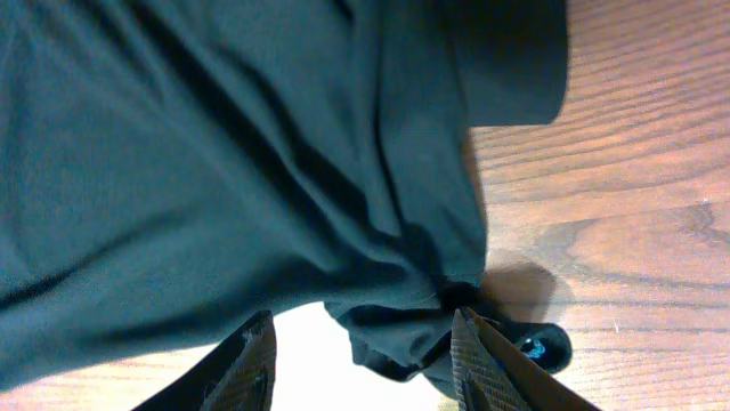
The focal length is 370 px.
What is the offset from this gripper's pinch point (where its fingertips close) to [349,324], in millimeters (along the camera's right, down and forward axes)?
(-7, 38, 128)

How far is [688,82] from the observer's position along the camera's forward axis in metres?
0.182

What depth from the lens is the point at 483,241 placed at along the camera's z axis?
0.216 meters

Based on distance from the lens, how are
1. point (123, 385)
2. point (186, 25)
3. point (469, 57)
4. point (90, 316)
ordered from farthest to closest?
point (123, 385) > point (90, 316) > point (186, 25) > point (469, 57)

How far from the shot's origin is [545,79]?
7.39 inches

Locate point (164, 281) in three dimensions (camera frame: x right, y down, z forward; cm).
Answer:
(-14.3, 5.6, 26.7)

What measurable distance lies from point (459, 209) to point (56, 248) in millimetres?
290

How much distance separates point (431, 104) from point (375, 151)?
0.127ft

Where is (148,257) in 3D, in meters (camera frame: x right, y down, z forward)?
(-0.150, 0.038, 0.259)

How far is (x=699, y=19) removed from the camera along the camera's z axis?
17.4 cm

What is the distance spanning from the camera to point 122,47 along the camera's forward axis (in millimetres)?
210

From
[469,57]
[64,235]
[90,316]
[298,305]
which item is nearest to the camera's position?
[469,57]

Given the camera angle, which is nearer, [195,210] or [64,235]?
[195,210]

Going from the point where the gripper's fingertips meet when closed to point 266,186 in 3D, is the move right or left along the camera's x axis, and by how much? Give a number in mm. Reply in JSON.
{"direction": "left", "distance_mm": 57}

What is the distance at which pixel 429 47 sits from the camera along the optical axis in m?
0.186

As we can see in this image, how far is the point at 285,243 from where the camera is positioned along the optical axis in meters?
0.241

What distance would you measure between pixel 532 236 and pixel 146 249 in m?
0.254

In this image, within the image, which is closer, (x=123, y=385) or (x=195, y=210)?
(x=195, y=210)

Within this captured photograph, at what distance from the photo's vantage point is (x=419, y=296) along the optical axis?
8.26 inches

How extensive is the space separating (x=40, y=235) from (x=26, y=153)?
62 millimetres

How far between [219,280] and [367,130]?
15.2 cm

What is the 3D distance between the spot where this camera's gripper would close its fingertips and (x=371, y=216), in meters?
0.125

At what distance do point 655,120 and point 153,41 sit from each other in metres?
0.275

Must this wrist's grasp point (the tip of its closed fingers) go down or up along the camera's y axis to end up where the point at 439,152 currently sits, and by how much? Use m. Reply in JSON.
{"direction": "up", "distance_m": 0.062}

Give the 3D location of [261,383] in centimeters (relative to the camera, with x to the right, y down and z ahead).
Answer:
(-2.3, 4.2, 8.6)

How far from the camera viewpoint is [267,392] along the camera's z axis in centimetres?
9.0

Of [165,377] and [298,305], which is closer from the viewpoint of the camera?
[298,305]
